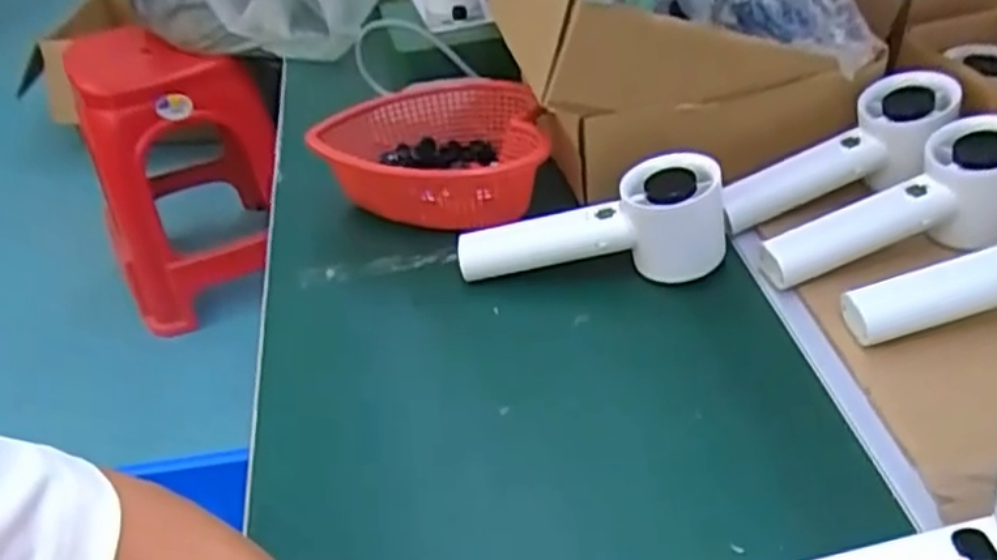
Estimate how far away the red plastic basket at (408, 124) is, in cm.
58.9
